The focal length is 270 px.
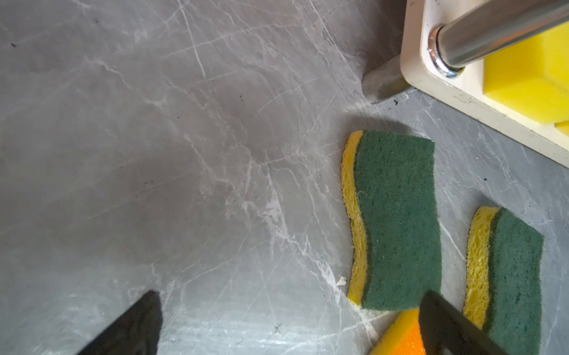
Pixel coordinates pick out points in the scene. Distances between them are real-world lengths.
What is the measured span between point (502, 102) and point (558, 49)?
36 millimetres

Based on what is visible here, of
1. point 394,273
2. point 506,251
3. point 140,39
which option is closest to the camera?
point 140,39

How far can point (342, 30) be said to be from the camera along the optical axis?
20.5 centimetres

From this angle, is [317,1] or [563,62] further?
[317,1]

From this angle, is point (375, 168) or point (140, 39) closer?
point (140, 39)

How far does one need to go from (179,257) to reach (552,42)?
9.36 inches

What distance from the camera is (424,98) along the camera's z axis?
0.772 feet

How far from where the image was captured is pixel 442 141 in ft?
0.793

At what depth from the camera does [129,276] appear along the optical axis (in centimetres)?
14.6

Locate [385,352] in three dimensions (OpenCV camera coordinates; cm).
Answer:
(7.0, 11.2, 19.3)

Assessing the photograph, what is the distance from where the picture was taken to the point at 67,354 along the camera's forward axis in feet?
0.447

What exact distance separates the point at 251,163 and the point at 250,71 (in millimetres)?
58

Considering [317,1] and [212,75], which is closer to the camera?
[212,75]

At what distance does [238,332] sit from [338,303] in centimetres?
7.0

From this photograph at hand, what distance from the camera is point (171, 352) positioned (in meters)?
0.153

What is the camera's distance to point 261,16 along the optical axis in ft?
0.587

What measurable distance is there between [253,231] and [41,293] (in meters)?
0.103

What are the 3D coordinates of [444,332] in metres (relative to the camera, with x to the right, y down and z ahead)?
(0.049, 0.044, 0.085)

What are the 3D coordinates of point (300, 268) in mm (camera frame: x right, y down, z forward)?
(11, 56, 183)

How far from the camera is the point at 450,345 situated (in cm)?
8.2

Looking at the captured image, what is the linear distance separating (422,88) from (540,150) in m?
0.132

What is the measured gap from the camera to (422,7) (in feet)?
0.487

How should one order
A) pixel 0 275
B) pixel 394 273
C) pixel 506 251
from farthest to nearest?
1. pixel 506 251
2. pixel 394 273
3. pixel 0 275
